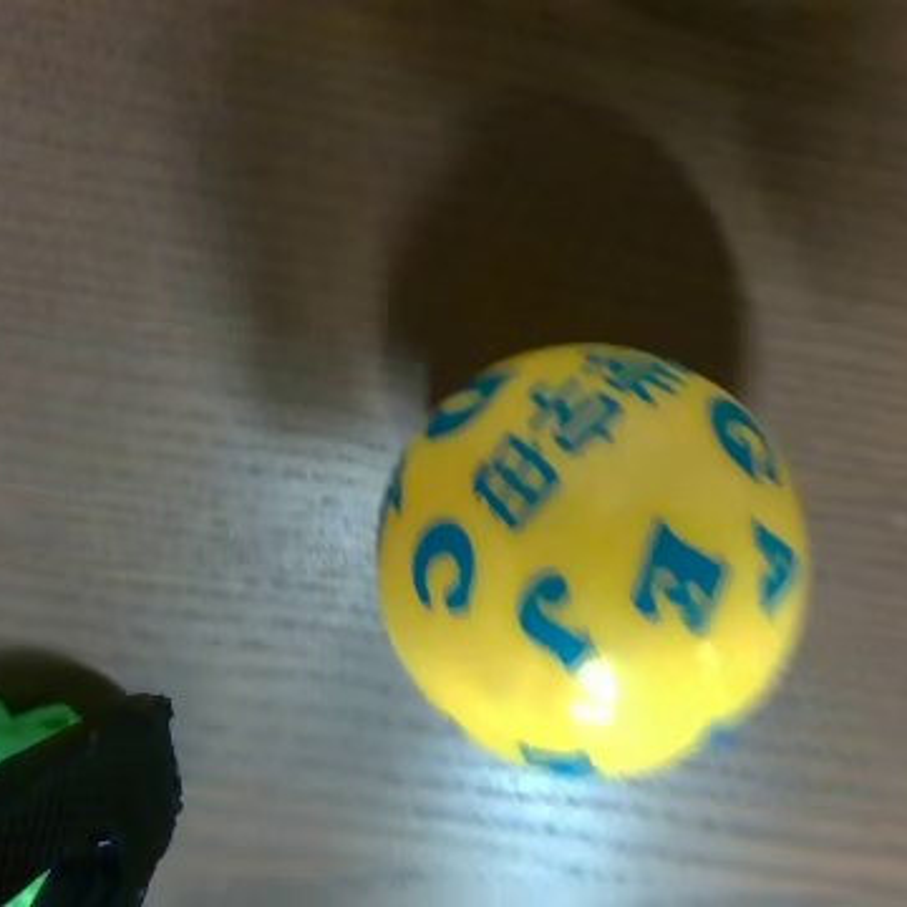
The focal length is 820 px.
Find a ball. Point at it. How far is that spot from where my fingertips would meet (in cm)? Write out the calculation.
Where the fingertips would meet: pixel (547, 745), depth ≈ 9.5 cm
Ball: pixel (590, 537), depth ≈ 9.8 cm
Forward = object depth - fingertip depth = 9.8 - 9.5 = 0.3 cm
Right of the fingertips ≈ 0.5 cm
Down from the fingertips ≈ -2.4 cm
Distance = √(forward² + right² + down²) = √(0.3² + 0.5² + (-2.4)²) = 2.5 cm
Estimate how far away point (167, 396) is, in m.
0.149
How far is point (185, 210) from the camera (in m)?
0.139
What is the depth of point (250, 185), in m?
0.139
